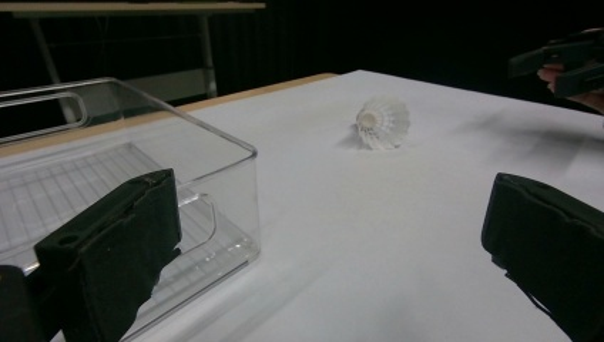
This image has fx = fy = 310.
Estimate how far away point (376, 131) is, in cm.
38.5
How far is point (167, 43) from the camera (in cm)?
137.0
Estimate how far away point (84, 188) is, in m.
0.28
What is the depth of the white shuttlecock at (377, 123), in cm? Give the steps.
Real size ≈ 6.3 cm
Edges: (356, 123), (409, 123)
Size in the image = 409 − 356 = 53 px
Depth = focal length × real size / size in the image = 310 × 6.3 / 53 = 36.8 cm
